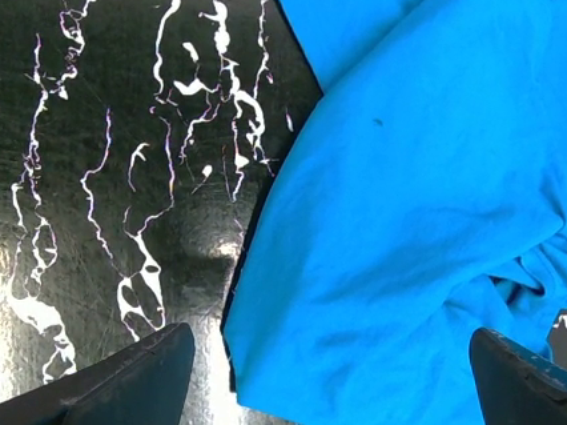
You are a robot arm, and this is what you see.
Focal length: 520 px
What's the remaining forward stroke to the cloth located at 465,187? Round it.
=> Roughly 18 centimetres.
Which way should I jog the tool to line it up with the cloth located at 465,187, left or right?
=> right
